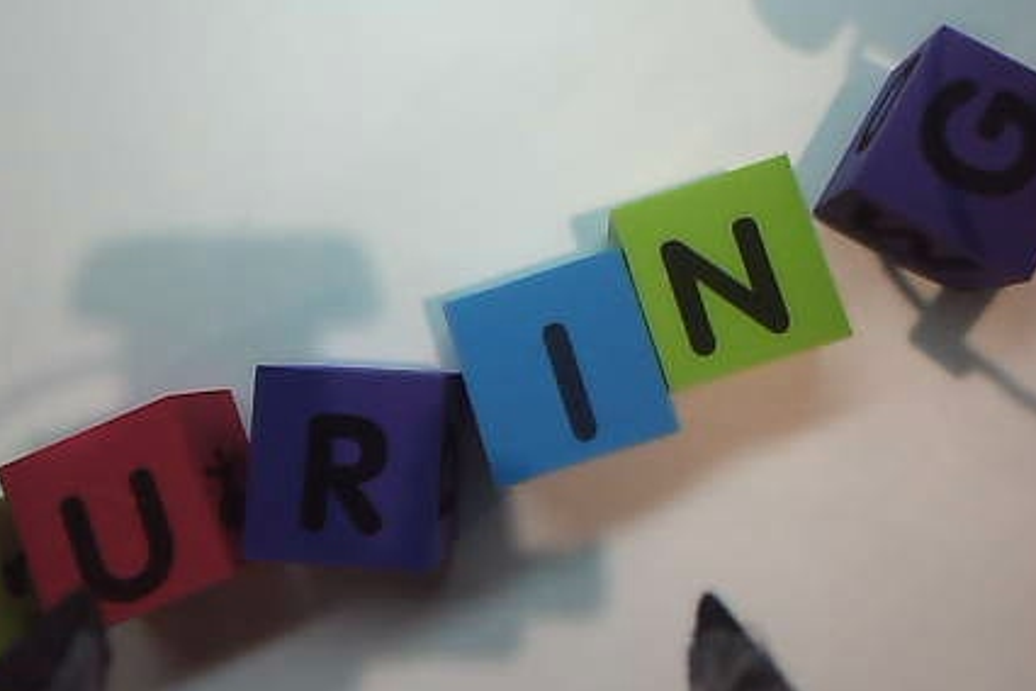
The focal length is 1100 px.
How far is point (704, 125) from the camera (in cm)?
34.4
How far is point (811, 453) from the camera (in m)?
0.326
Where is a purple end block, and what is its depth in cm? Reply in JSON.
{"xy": [966, 154], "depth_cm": 28.4}
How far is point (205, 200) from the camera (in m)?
0.355
